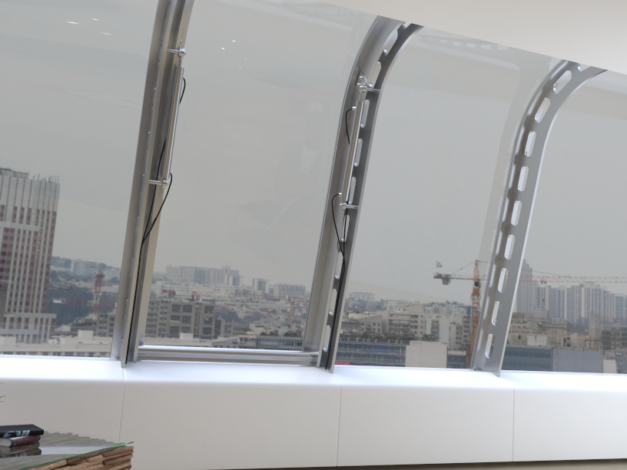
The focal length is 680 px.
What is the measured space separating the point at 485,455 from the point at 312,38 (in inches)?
137

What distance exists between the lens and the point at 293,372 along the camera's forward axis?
16.9 ft

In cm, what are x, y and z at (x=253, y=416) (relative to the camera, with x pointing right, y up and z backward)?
(-42, -127, -481)

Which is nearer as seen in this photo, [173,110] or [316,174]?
[173,110]

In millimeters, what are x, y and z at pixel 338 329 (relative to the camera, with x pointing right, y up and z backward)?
(191, -721, -5201)

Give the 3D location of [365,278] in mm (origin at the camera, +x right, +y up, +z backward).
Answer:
(423, -353, -5547)

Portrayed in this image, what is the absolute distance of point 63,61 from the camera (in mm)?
4530

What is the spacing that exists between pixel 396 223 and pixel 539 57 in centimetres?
170

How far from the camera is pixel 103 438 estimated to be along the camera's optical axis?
3641 millimetres

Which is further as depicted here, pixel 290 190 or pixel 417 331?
pixel 417 331

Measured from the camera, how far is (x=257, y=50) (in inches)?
190

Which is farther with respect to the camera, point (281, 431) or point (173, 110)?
point (281, 431)

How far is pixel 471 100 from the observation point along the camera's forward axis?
5466 mm

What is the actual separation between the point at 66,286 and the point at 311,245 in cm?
181

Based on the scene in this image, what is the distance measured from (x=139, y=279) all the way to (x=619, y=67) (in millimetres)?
3637

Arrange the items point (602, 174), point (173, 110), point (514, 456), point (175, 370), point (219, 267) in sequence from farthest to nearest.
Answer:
point (602, 174), point (514, 456), point (219, 267), point (175, 370), point (173, 110)

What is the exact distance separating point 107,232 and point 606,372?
4827 mm

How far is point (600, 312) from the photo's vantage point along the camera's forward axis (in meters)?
6.41

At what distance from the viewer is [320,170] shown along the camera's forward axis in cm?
525

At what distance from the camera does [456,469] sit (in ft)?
17.6

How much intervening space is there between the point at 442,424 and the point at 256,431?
4.93 ft

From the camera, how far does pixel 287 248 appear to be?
528 cm

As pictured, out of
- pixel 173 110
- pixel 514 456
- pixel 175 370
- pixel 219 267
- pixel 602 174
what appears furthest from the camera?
pixel 602 174
